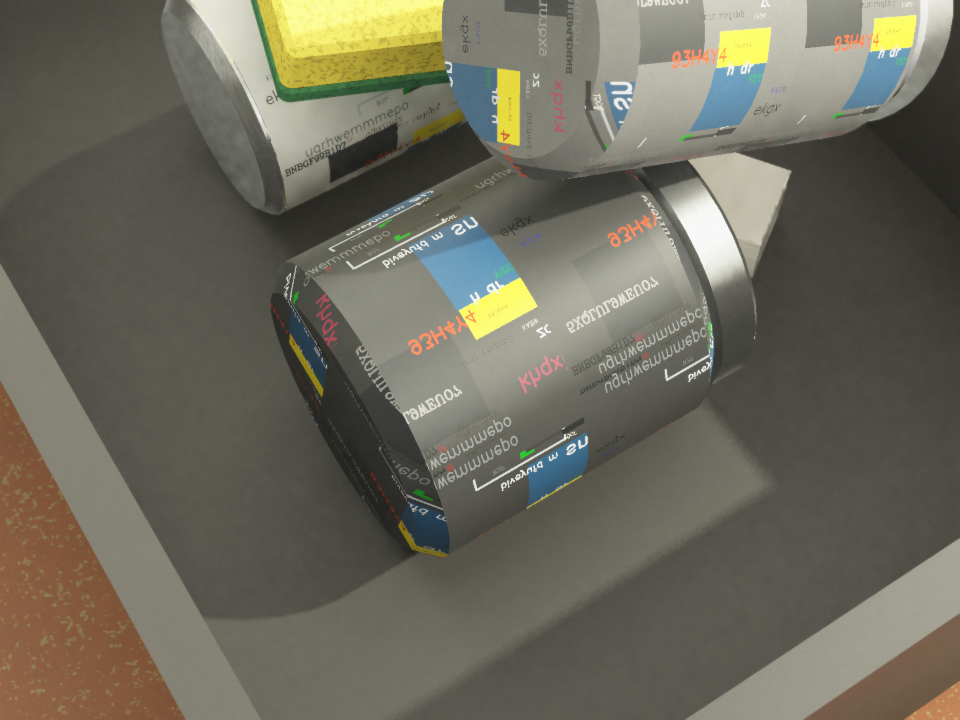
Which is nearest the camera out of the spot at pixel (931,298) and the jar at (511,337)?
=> The jar at (511,337).
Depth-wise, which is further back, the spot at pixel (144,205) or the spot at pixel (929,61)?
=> The spot at pixel (144,205).
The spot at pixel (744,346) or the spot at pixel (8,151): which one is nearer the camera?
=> The spot at pixel (744,346).
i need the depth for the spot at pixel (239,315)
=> 46.0 cm.
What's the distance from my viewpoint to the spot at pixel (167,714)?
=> 40.0 cm.
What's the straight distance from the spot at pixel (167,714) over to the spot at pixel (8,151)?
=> 20.4 cm.
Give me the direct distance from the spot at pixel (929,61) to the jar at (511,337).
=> 13.5 cm.
